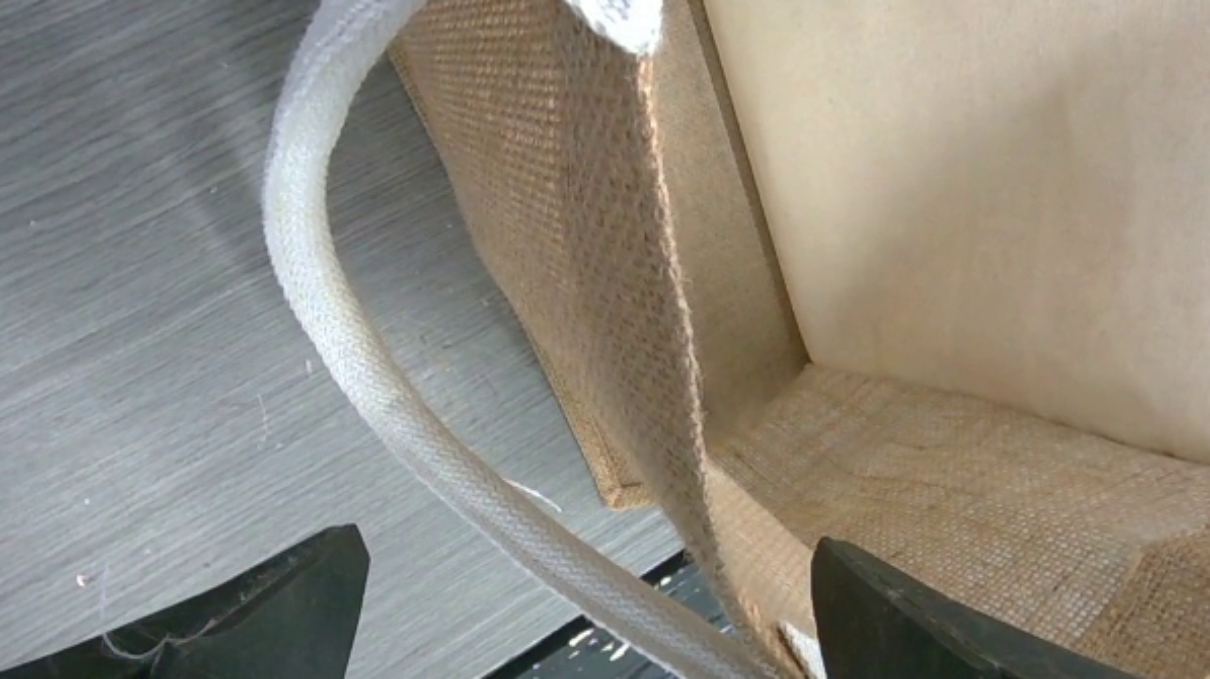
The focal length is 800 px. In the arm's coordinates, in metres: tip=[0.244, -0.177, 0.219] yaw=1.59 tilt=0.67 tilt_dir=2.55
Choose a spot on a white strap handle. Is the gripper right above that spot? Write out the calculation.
White strap handle: at (369, 1)
Going straight down, the gripper lands at: (382, 336)
Error right in the image ≈ -0.034 m
Error up in the image ≈ 0.087 m
Image right, in the arm's axes = (cos(yaw), sin(yaw)) = (cos(1.59), sin(1.59)) = (-0.019, 1.000)
Image up, in the arm's axes = (-sin(yaw), cos(yaw)) = (-1.000, -0.019)
Move = error right * image right + error up * image up = -0.034 * (-0.019, 1.000) + 0.087 * (-1.000, -0.019) = (-0.086, -0.036) m
New position = tip + move = (0.244, -0.177) + (-0.086, -0.036) = (0.158, -0.213) m
Length of the move = sqrt((-0.086)^2 + (-0.036)^2) = 0.093 m
Lined up (within 0.02 m)? 0.093 >= 0.02, so no
